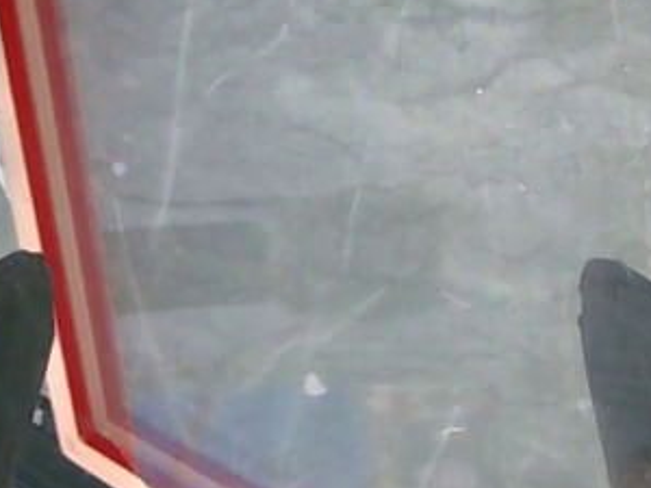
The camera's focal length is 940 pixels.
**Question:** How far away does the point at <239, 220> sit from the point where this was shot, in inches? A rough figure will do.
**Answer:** 12in

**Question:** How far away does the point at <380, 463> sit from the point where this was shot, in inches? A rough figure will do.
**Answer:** 12in

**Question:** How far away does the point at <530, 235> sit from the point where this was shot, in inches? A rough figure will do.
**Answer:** 9in

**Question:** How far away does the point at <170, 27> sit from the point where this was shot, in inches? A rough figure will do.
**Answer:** 12in

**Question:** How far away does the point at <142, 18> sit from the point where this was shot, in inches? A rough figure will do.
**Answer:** 12in

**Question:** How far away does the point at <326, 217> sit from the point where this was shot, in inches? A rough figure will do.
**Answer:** 11in

